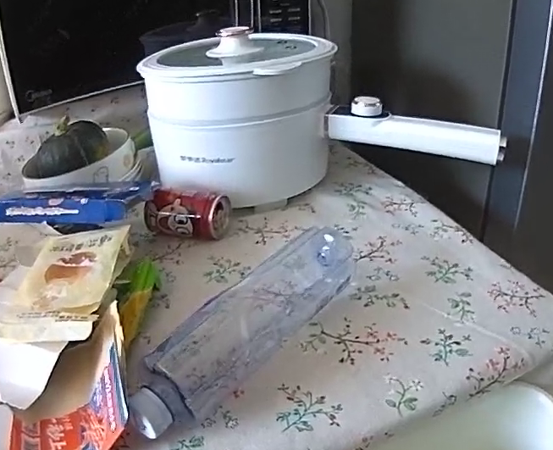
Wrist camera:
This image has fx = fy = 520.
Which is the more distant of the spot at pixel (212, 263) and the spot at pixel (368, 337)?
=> the spot at pixel (212, 263)
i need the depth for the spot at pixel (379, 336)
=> 0.415 m
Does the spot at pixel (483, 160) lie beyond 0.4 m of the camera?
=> yes
